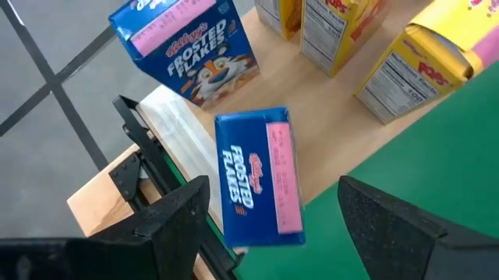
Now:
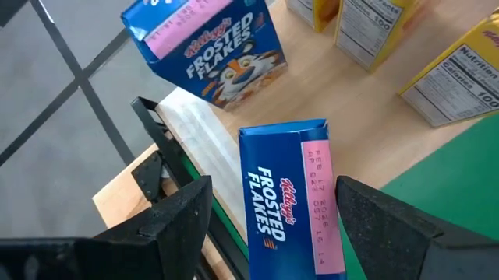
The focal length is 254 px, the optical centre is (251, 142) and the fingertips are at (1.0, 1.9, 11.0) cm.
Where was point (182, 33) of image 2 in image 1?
[164, 35]
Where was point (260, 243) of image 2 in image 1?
[232, 212]
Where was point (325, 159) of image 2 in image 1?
[286, 138]
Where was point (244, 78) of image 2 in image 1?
[219, 78]
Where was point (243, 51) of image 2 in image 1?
[218, 53]
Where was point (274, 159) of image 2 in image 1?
[245, 138]
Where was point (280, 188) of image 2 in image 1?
[249, 163]
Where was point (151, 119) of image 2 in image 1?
[133, 117]
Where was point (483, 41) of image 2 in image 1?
[403, 48]
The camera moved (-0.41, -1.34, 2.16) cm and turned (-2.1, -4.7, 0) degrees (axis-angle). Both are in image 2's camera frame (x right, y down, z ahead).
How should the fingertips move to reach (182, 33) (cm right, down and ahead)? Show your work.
Match in image 1: (164, 35)
Lens distortion: small
Corrected for the turn = (164, 35) rotated by (2.1, 4.7, 0) degrees = (186, 27)
Shift in y = 27 − 33 = -6 px, too small to triangulate
Depth ≈ 12.5 cm
Right of the camera = (x − centre x) × depth ÷ focal length = (182 − 251) × 12.5 ÷ 254 = -3.4 cm
Down from the camera = (y − centre y) × depth ÷ focal length = (33 − 142) × 12.5 ÷ 254 = -5.4 cm
Offset = (right, down, depth) − fingertips = (-3.4, -5.4, 12.5) − (1.0, 1.9, 11.0) = (-4.4, -7.3, 1.5) cm
Would the fingertips close on that exact spot? no
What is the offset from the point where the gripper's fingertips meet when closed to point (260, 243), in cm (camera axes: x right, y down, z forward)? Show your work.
Match in image 1: (232, 212)
Lens distortion: small
Corrected for the turn = (232, 212) rotated by (2.1, 4.7, 0) degrees = (253, 202)
Shift in y = 202 − 243 = -41 px
Pixels from centre = 202 − 142 = 60 px
Depth = (focal length × move down − pixels from centre × move ahead) ÷ shift = (254 × (-1.34) − 60 × 2.16) ÷ (-41) = (-340.36 − 129.6) ÷ (-41) = -469.96 ÷ (-41) = 11.5 cm
Right of the camera = (x − centre x) × depth ÷ focal length = (260 − 251) × 11.5 ÷ 254 = 0.4 cm
Down from the camera = (y − centre y) × depth ÷ focal length = (243 − 142) × 11.5 ÷ 254 = 4.6 cm
Offset = (right, down, depth) − fingertips = (0.4, 4.6, 11.5) − (1.0, 1.9, 11.0) = (-0.6, 2.7, 0.5) cm
Would the fingertips close on that exact spot? no
